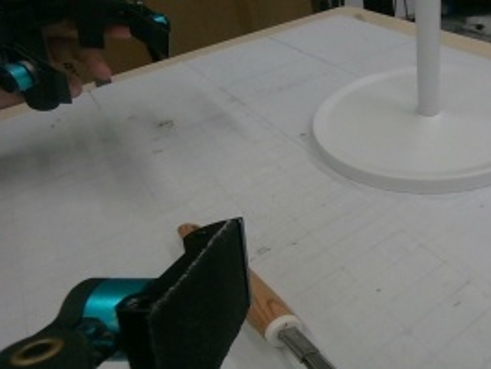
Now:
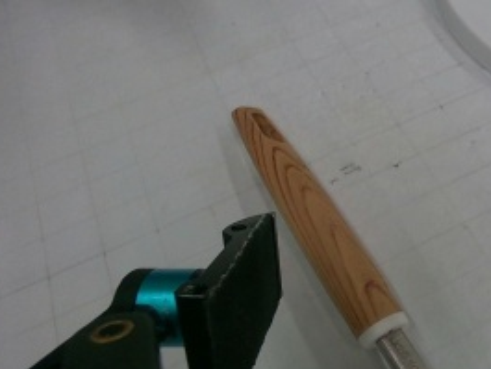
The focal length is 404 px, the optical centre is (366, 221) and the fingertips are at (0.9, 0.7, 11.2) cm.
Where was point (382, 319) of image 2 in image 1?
[278, 318]
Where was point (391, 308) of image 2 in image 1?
[285, 312]
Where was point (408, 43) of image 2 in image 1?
[300, 174]
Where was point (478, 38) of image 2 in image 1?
[342, 161]
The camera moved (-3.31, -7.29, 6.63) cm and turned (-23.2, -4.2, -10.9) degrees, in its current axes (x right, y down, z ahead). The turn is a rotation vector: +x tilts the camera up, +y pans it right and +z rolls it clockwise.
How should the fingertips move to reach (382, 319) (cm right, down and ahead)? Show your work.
Match in image 1: (278, 318)
Lens distortion: small
Without the rotation = (278, 318) rotated by (23.2, 4.2, 10.9) degrees = (308, 137)
Disparity in y = 137 − 319 = -182 px
Pixels from centre = 137 − 221 = -84 px
Depth = (focal length × move down − pixels from centre × move ahead) / disparity = (404 × (-7.29) − (-84) × 6.63) / (-182) = (-2945.16 − (-556.92)) / (-182) = -2388.24 / (-182) = 13.1 cm
Right of the camera = (x − centre x) × depth / focal length = (382 − 366) × 13.1 / 404 = 0.5 cm
Down from the camera = (y − centre y) × depth / focal length = (319 − 221) × 13.1 / 404 = 3.2 cm
Offset = (right, down, depth) − fingertips = (0.5, 3.2, 13.1) − (0.9, 0.7, 11.2) = (-0.4, 2.5, 1.9) cm
Between the fingers? no
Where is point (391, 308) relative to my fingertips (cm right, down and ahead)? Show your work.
Match in image 1: (285, 312)
Lens distortion: small
Without the rotation = (285, 312) rotated by (23.2, 4.2, 10.9) degrees = (316, 133)
Disparity in y = 133 − 308 = -175 px
Pixels from centre = 133 − 221 = -88 px
Depth = (focal length × move down − pixels from centre × move ahead) / disparity = (404 × (-7.29) − (-88) × 6.63) / (-175) = (-2945.16 − (-583.44)) / (-175) = -2361.72 / (-175) = 13.5 cm
Right of the camera = (x − centre x) × depth / focal length = (391 − 366) × 13.5 / 404 = 0.8 cm
Down from the camera = (y − centre y) × depth / focal length = (308 − 221) × 13.5 / 404 = 2.9 cm
Offset = (right, down, depth) − fingertips = (0.8, 2.9, 13.5) − (0.9, 0.7, 11.2) = (-0.1, 2.2, 2.3) cm
Between the fingers? no
